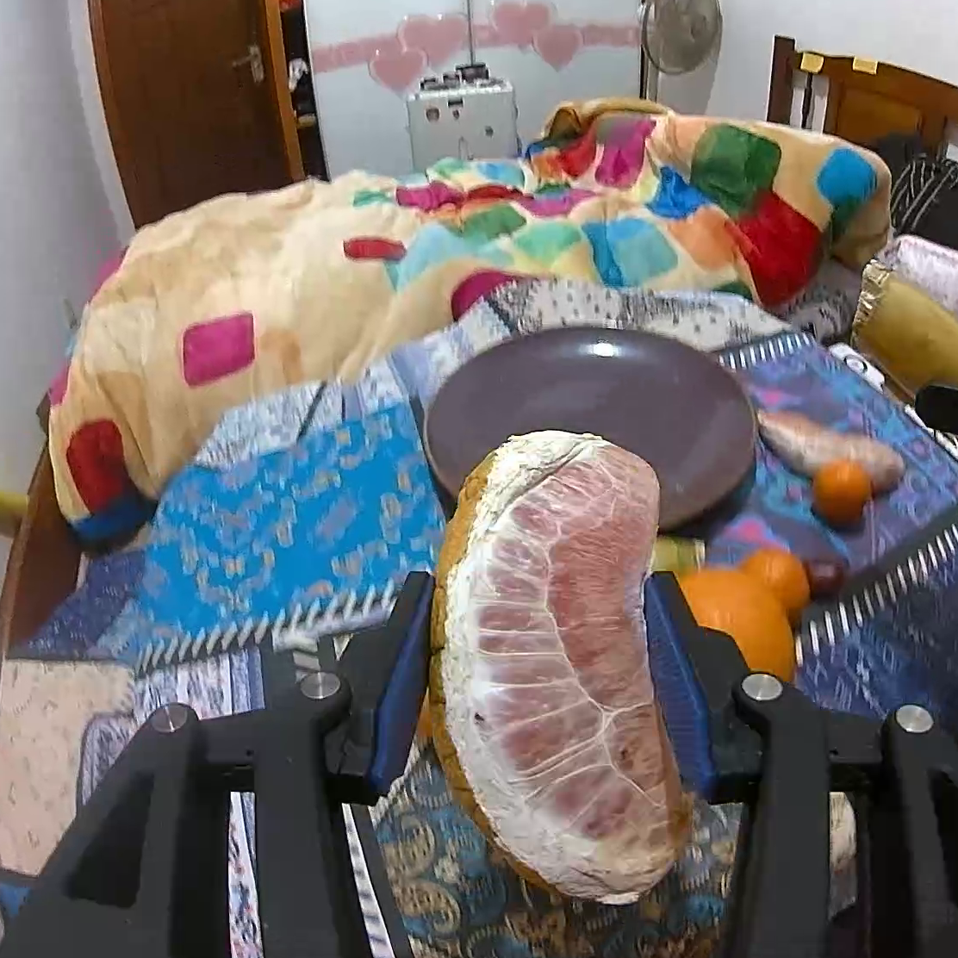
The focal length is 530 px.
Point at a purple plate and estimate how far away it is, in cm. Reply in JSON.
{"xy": [542, 387], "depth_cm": 34.6}
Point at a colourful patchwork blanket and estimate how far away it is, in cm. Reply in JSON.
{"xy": [542, 223], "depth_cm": 65.7}
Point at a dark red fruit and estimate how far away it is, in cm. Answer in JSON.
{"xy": [824, 575], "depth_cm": 22.0}
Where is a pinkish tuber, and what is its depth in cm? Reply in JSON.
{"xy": [826, 447], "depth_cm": 27.5}
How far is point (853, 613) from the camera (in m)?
0.215
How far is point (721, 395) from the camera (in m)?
0.317
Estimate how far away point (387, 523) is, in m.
0.277
